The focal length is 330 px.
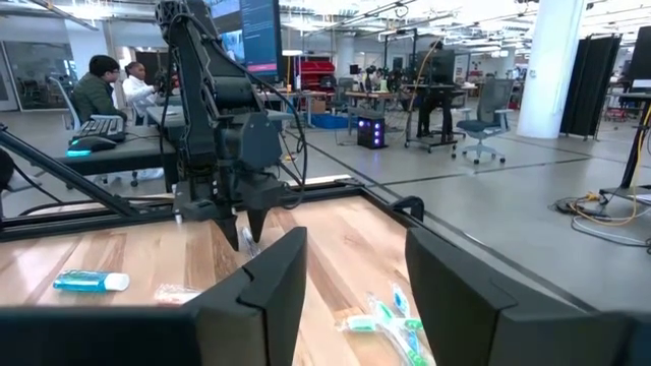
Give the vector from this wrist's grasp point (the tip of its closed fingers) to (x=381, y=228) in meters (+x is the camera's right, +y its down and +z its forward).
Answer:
(0.099, 0.068, 0.537)

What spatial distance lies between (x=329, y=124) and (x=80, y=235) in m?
5.585

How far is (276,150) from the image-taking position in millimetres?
462

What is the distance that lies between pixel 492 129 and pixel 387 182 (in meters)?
1.723

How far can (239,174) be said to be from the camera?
503 mm

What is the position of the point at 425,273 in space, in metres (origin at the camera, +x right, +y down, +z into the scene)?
(0.027, 0.024, 0.088)

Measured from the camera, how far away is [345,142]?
5.500 meters

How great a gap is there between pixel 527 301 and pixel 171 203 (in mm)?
752

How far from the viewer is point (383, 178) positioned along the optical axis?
3701 millimetres

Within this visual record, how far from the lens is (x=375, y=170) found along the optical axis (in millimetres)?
4003

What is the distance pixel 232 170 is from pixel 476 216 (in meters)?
2.718

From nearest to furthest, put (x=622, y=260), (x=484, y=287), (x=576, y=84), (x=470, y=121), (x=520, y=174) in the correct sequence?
(x=484, y=287) < (x=622, y=260) < (x=520, y=174) < (x=470, y=121) < (x=576, y=84)

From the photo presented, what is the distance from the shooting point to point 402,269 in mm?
505

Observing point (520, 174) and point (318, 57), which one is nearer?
point (520, 174)

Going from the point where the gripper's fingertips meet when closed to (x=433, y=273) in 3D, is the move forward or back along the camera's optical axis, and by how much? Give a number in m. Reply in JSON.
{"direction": "back", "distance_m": 0.026}

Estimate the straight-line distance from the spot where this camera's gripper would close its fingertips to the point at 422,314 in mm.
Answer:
30

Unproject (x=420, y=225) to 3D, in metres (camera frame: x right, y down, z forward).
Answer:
(0.180, 0.078, 0.625)

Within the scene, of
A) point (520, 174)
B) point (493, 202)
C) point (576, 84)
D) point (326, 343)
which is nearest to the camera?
point (326, 343)

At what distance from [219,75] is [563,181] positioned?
4.212 metres

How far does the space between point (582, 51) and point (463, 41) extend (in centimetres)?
178.4

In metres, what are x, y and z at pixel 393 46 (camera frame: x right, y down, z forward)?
(1.139, -2.327, 5.555)

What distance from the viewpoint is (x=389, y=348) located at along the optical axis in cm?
35.8

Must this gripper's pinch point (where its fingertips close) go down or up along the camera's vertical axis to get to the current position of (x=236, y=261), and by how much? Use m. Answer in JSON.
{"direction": "down", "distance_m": 0.105}

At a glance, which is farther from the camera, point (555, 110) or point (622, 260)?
point (555, 110)

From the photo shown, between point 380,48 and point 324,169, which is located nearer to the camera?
point 324,169

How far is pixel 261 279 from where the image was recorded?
0.070 metres

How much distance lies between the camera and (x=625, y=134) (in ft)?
17.655
